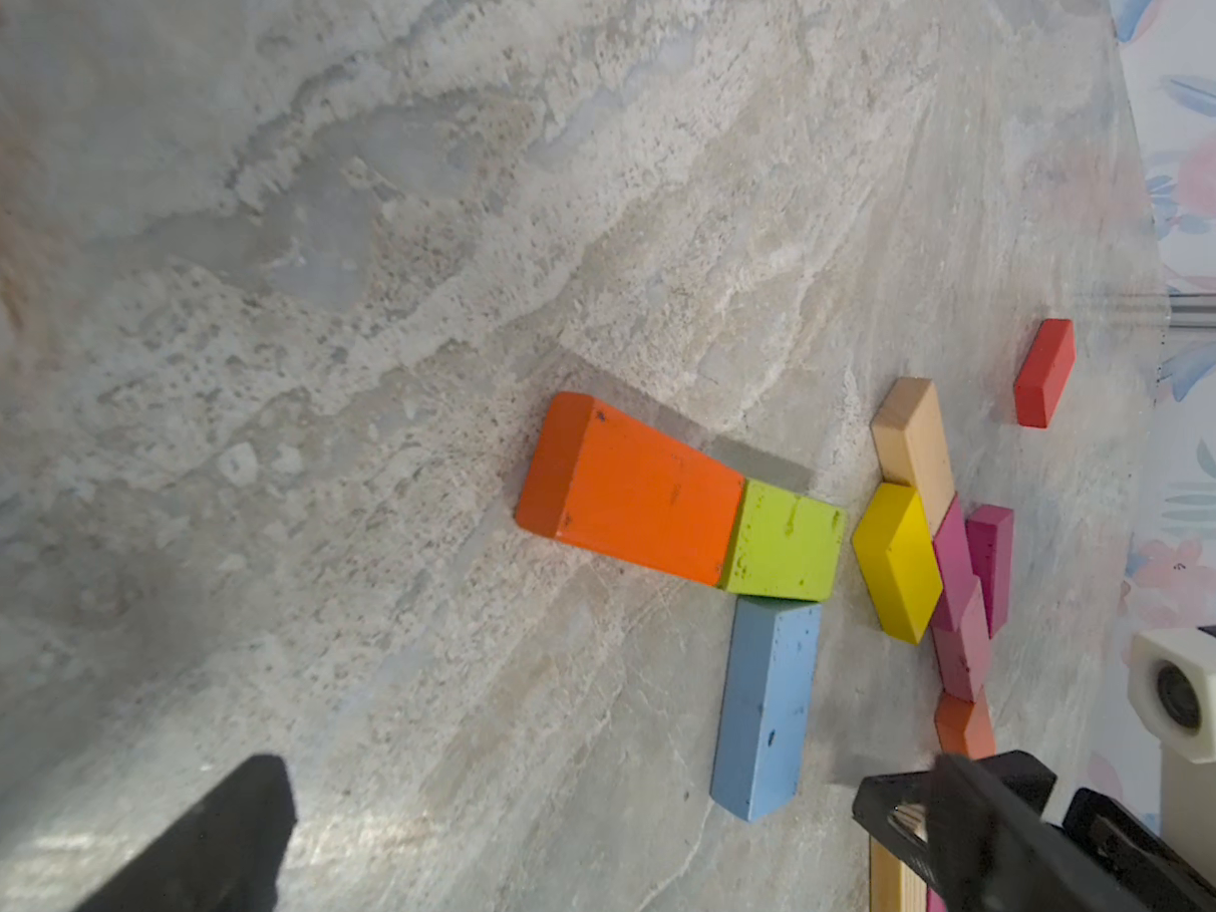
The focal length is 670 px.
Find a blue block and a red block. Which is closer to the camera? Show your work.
Blue block: pixel (776, 627), depth ≈ 19.9 cm
Red block: pixel (1049, 359), depth ≈ 37.6 cm
Depths: 19.9 < 37.6
Closer: blue block
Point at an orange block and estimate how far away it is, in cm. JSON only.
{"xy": [621, 494], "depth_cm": 14.6}
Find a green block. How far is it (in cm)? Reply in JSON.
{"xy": [789, 535], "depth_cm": 19.4}
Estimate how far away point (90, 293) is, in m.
0.093
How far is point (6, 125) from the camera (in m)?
0.085
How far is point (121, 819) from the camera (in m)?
0.102
